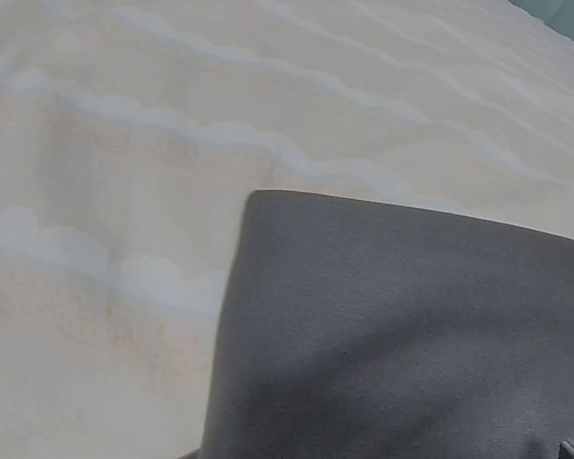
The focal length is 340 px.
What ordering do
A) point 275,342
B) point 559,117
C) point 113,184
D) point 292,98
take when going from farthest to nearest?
point 559,117
point 292,98
point 113,184
point 275,342

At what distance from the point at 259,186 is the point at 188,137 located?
42 millimetres

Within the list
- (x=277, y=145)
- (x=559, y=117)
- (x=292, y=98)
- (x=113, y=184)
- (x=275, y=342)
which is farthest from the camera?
(x=559, y=117)

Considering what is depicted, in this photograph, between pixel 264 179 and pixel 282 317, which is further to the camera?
pixel 264 179

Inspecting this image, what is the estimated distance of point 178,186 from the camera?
0.457 ft

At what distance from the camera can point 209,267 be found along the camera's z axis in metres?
0.120

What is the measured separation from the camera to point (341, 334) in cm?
9.4

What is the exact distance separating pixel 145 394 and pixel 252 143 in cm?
11.0

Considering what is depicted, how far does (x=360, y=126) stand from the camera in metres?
0.183

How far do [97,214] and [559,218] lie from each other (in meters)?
0.248

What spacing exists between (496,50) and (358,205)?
408 millimetres

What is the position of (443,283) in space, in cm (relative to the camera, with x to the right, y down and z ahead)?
(5.2, 1.8, 10.6)

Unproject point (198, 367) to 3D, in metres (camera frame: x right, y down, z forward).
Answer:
(-0.028, 0.039, 0.099)

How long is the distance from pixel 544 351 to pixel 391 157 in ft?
0.391

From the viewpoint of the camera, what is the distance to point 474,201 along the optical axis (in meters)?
0.166

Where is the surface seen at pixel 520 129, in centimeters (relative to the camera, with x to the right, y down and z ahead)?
(18.7, -9.2, 23.8)

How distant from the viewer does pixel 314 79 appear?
0.672 ft

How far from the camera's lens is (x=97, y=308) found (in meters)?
0.106

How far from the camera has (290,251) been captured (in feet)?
0.356

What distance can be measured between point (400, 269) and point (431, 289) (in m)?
0.013

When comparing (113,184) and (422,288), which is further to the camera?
(113,184)

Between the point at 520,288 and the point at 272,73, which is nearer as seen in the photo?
the point at 520,288

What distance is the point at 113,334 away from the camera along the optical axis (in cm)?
10.2
